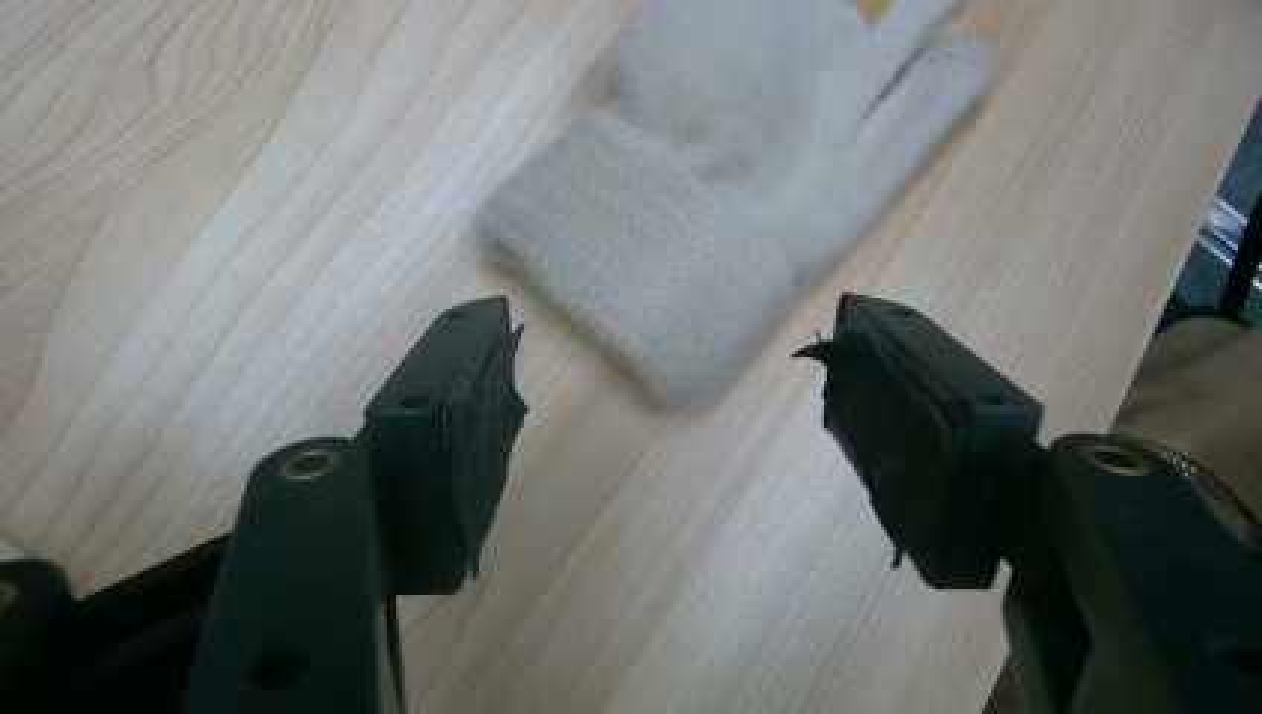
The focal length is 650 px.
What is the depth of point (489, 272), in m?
0.17
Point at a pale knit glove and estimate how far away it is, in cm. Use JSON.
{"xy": [703, 194], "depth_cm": 17.0}
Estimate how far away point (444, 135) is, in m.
0.18
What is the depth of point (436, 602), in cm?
14.9
